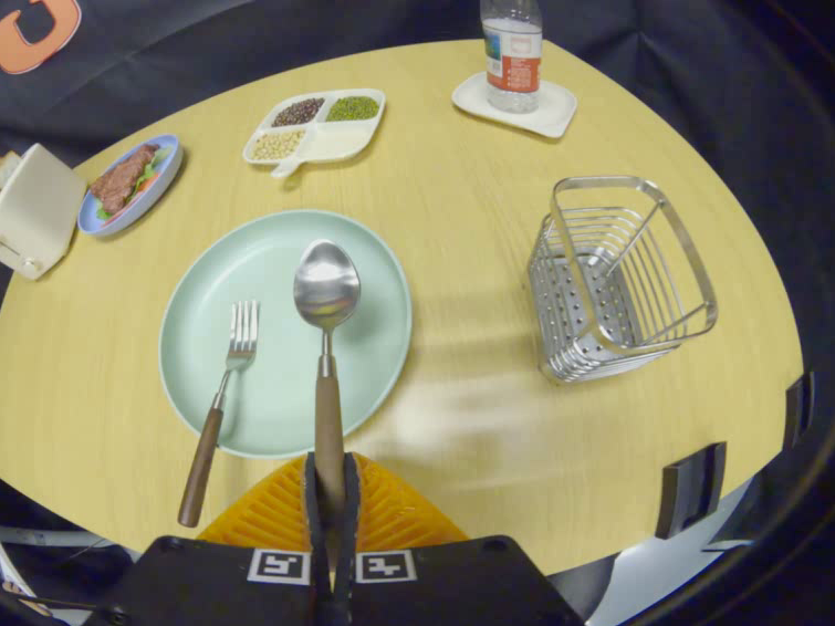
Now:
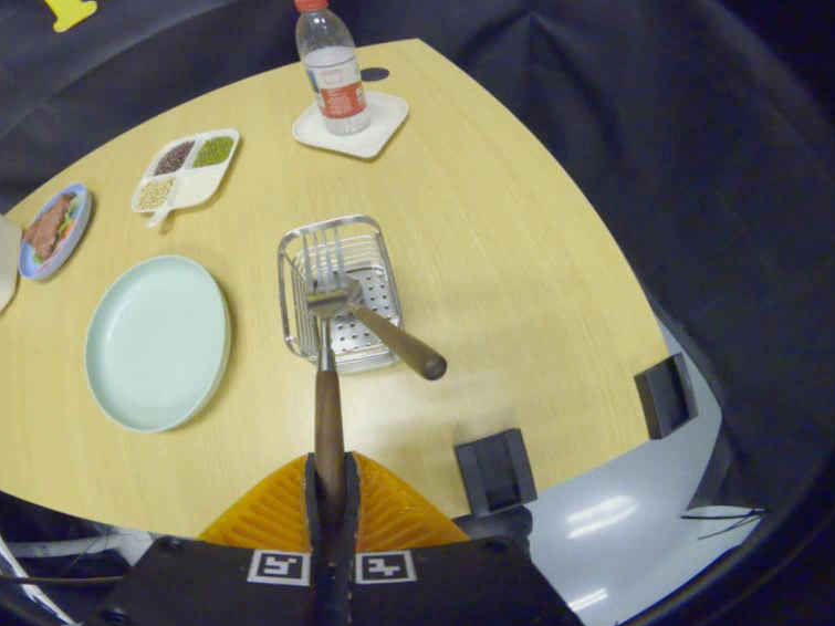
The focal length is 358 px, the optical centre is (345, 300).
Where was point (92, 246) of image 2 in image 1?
[181, 200]
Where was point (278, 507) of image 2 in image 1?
on the gripper
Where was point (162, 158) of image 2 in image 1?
[281, 112]
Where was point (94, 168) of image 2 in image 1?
[186, 124]
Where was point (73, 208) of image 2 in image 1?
[158, 159]
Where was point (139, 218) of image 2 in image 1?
[253, 171]
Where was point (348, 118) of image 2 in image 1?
[523, 95]
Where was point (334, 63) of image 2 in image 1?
[524, 32]
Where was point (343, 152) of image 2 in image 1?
[521, 127]
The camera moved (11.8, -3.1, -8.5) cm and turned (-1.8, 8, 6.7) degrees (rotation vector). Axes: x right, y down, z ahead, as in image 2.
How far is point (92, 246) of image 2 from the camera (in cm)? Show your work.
Match in image 1: (181, 200)
Lens distortion: too large to triangulate
Estimated depth ≈ 45.0 cm
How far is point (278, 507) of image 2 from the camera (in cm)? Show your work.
Match in image 1: it moves with the camera, so can't triangulate
Estimated depth ≈ 9.4 cm
